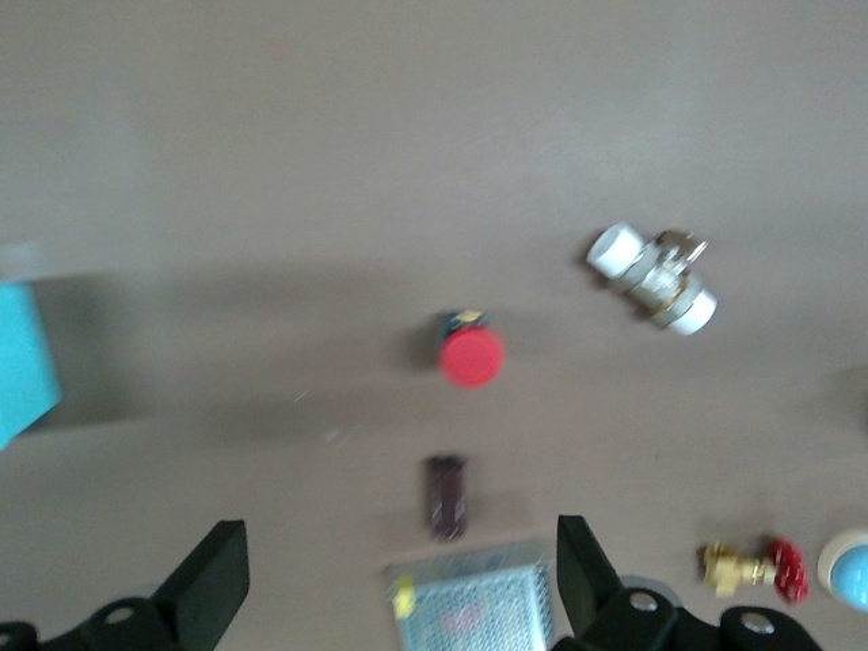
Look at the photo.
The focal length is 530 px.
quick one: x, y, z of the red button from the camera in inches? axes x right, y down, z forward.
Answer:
(0.8, 0.6, 12.9)
